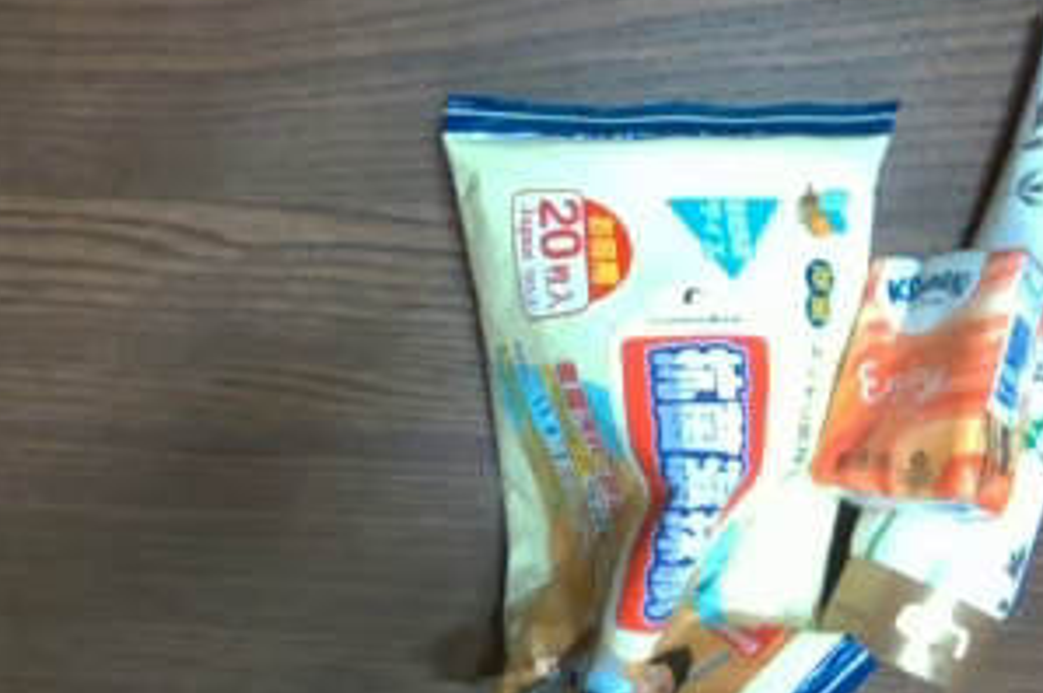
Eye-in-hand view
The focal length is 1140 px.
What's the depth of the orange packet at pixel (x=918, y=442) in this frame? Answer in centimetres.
~32.9 centimetres.
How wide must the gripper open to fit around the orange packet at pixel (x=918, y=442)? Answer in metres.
~0.050 metres.
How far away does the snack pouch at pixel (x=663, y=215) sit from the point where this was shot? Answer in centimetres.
~32.8 centimetres.
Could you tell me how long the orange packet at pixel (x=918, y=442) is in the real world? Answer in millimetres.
~81 millimetres.
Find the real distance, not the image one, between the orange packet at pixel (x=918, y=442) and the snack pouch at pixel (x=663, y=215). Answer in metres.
~0.099 metres.
